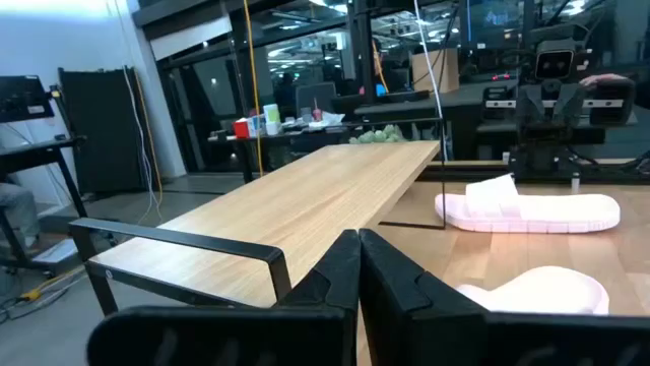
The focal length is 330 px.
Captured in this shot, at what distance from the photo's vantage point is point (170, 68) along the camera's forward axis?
4.456 metres

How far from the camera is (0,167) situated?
222.9 centimetres

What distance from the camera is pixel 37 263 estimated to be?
2.482 metres

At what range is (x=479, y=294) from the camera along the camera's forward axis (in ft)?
0.994

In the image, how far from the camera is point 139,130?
12.833 feet

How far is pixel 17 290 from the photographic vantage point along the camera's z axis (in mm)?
2301

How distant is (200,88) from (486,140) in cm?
419.0

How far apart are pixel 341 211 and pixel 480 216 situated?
0.311m

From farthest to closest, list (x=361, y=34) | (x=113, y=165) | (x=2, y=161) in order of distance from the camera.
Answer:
(x=113, y=165) → (x=2, y=161) → (x=361, y=34)

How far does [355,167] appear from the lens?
0.415 m

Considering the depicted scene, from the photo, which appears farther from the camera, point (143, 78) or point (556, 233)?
point (143, 78)

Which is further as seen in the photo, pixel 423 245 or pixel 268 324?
pixel 423 245

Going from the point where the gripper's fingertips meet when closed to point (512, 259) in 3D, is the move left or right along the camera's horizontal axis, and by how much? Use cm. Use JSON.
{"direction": "right", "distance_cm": 23.0}

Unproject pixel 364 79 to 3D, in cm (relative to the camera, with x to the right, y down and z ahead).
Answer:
(13.6, -39.9, 123.5)

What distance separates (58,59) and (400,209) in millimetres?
4613

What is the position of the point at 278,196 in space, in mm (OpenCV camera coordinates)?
(-52, 11, 351)

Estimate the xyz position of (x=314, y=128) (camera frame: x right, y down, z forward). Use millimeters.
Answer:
(-88, -371, 2129)

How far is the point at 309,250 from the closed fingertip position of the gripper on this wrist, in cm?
11.9

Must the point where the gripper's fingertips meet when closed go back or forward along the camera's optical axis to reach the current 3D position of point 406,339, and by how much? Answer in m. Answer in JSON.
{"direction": "back", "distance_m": 0.052}

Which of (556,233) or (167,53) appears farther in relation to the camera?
(167,53)

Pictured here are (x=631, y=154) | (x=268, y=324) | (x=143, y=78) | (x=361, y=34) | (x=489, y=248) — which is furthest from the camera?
(x=143, y=78)

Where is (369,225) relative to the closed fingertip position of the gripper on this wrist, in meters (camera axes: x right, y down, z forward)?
(0.022, 0.011, 0.147)

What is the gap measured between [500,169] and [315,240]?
0.622m

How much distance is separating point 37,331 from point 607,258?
250.8 centimetres

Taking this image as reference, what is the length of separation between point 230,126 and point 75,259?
5.303 feet

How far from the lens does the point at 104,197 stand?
419.8cm

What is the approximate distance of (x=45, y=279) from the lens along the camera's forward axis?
7.879 feet
